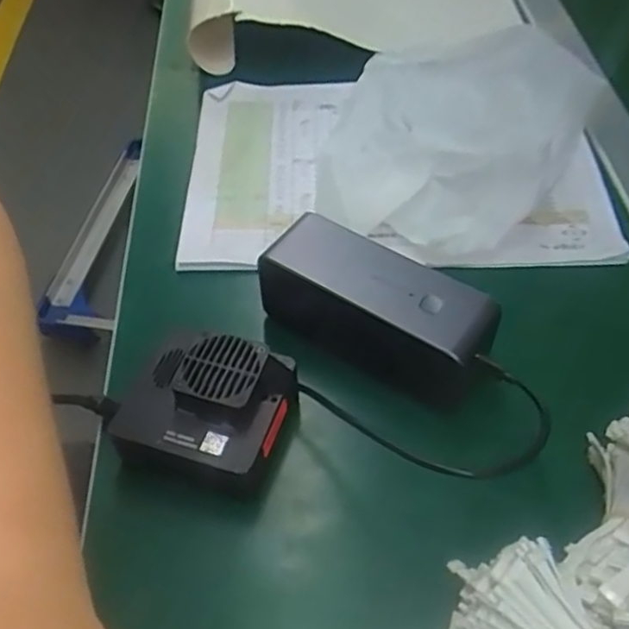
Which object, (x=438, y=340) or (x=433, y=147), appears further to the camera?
(x=433, y=147)

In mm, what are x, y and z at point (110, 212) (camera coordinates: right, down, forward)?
(-478, -239, 1574)

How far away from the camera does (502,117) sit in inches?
19.27

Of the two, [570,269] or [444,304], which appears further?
[570,269]

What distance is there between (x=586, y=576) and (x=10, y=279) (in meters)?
0.290

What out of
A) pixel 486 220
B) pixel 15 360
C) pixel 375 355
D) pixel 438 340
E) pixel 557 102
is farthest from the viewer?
pixel 557 102

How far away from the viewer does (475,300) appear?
0.339 m

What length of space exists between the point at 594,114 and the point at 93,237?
1349 mm

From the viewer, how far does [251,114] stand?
1.770 ft

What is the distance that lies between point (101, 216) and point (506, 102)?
51.12 inches

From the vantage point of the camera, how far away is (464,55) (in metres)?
0.496

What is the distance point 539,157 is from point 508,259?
6.5cm

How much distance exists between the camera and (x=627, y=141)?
505mm

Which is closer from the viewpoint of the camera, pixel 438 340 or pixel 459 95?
pixel 438 340

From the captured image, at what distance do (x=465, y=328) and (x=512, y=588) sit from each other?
12.4 cm

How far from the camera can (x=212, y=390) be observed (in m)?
0.332

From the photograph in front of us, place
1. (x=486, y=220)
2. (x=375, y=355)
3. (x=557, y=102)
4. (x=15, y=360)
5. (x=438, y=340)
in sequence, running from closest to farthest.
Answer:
(x=15, y=360) → (x=438, y=340) → (x=375, y=355) → (x=486, y=220) → (x=557, y=102)

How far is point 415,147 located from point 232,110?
183 mm

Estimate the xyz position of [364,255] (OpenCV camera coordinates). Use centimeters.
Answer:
(2.8, -3.2, 37.1)

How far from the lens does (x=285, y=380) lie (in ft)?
1.142

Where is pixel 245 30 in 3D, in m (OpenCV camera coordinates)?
(-0.059, -0.242, 0.574)

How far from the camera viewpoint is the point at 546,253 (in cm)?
43.1

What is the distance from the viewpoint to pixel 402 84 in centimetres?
49.9
